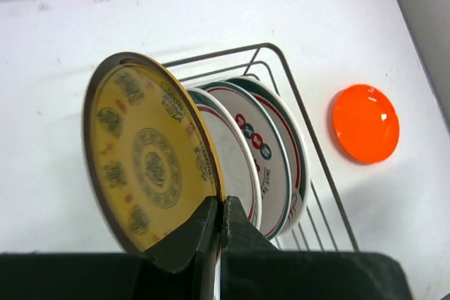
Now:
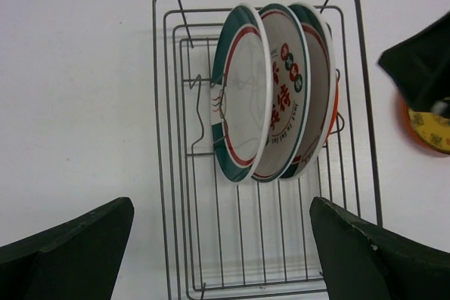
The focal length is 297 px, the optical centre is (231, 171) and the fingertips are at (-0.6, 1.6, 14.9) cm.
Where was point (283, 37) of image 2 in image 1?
[235, 108]
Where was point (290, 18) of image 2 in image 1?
[238, 92]
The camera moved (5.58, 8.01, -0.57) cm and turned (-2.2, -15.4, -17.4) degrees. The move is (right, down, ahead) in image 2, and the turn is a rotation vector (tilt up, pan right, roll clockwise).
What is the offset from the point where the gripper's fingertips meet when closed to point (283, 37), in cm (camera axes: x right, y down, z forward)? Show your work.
Match in image 1: (235, 108)
Lens distortion: small
Without the rotation = (235, 108) rotated by (2.2, 15.4, 17.4) degrees = (338, 110)
Shift in y = 110 - 37 = 73 px
Pixels from centre = 110 - 171 = -61 px
Depth = (focal length × move down - pixels from centre × move ahead) / shift = (297 × 8.01 - (-61) × (-0.57)) / 73 = (2378.97 - 34.77) / 73 = 2344.2 / 73 = 32.1 cm
Right of the camera ≈ 5.8 cm
Down from the camera ≈ -14.7 cm
From the fingertips = (right, down, depth) - fingertips = (5.8, -14.7, 32.1) - (-0.6, 1.6, 14.9) = (6.4, -16.3, 17.2) cm
Between the fingers? no
